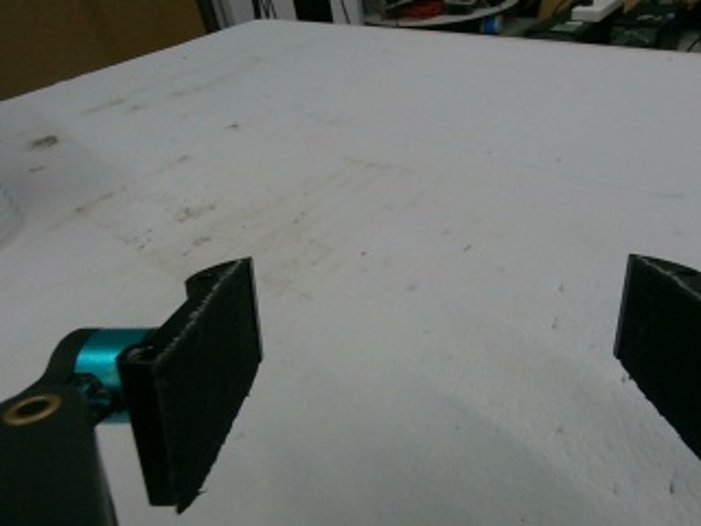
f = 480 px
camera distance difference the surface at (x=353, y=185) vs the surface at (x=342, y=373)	96 mm.
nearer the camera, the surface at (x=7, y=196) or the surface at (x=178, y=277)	The surface at (x=178, y=277).
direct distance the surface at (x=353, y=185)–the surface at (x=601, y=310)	141 mm.
